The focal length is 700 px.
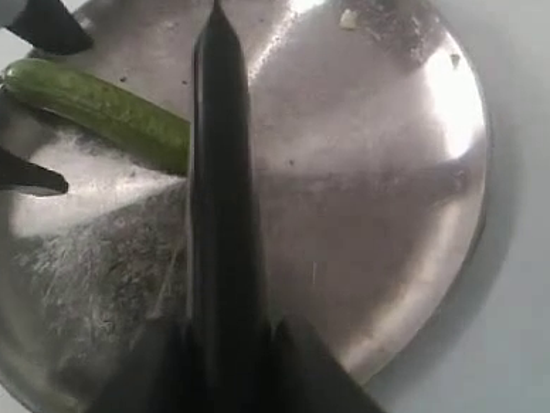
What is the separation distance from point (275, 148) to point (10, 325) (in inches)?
6.16

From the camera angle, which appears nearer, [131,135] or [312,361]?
[312,361]

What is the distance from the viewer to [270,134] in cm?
35.6

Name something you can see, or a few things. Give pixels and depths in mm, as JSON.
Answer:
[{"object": "knife", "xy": [221, 183], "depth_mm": 128}, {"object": "plate", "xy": [399, 183], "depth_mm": 329}]

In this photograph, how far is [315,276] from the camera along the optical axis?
1.035 ft

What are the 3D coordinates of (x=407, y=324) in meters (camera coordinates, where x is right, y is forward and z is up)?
(0.055, 0.297, -0.049)

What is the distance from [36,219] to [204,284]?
270 millimetres

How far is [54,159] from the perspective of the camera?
0.377m

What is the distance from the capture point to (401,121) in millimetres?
344

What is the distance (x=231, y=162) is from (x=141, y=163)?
0.239m

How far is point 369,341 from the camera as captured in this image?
0.296 m

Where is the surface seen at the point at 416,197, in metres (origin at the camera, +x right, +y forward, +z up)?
(0.064, 0.325, 0.004)

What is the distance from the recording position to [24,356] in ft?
1.052

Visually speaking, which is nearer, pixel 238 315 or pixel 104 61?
pixel 238 315

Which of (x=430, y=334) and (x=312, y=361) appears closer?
(x=312, y=361)

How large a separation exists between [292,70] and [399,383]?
0.554ft

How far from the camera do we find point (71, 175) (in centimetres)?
36.9

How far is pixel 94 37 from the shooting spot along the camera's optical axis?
0.393m
